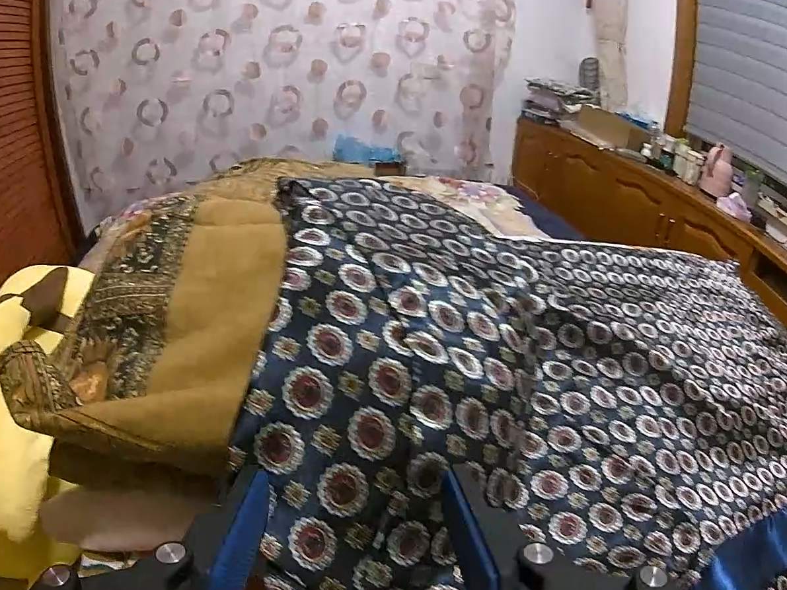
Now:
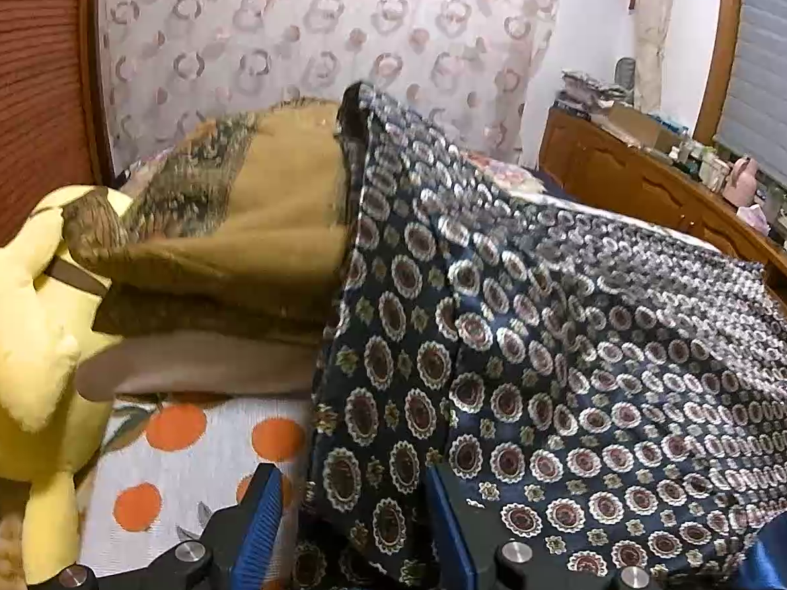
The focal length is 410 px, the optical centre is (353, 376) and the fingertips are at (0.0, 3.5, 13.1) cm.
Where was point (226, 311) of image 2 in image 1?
[171, 472]
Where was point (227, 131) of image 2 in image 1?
[162, 227]
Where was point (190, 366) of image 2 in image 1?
[148, 529]
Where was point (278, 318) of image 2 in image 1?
[224, 476]
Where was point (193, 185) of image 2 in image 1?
[128, 303]
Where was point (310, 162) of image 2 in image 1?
[254, 259]
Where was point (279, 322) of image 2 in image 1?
[226, 477]
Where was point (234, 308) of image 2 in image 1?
[177, 470]
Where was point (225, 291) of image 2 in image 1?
[162, 458]
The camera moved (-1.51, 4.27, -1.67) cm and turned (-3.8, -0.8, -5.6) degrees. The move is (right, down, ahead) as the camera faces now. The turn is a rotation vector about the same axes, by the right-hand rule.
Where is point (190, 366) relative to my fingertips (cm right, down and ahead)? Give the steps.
In image 1: (148, 529)
Lens distortion: too large to triangulate
Depth ≈ 15.0 cm
Right of the camera ≈ -6.3 cm
Down from the camera ≈ -0.4 cm
Offset = (right, down, depth) − fingertips = (-6.3, -0.4, 15.0) − (0.0, 3.5, 13.1) = (-6.3, -3.9, 1.9) cm
Would closing now pinch that exact spot? no
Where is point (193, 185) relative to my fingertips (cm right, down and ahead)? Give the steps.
In image 1: (128, 303)
Lens distortion: too large to triangulate
Depth ≈ 18.1 cm
Right of the camera ≈ -8.2 cm
Down from the camera ≈ -9.7 cm
Offset = (right, down, depth) − fingertips = (-8.2, -9.7, 18.1) − (0.0, 3.5, 13.1) = (-8.2, -13.2, 5.0) cm
Would closing now pinch that exact spot? no
